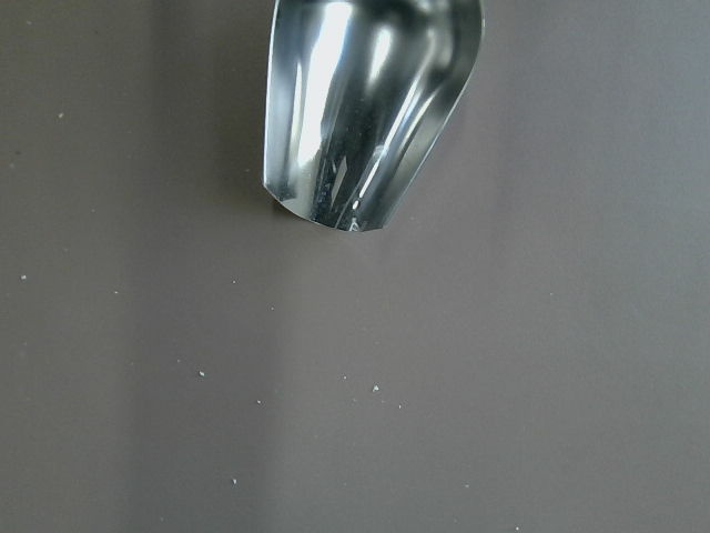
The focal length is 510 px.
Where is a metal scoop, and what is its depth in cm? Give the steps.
Position in the image: (368, 74)
Opposite edges: (266, 109), (448, 117)
Size in the image = sqrt((448 - 266)**2 + (117 - 109)**2) = 182 px
Actual size ~ 9.0 cm
Depth = focal length * actual size / size in the image = 510 * 9.0 / 182 = 25.2 cm
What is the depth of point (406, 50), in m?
0.256
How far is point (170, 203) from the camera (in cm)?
29.1
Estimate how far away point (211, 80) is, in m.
0.281
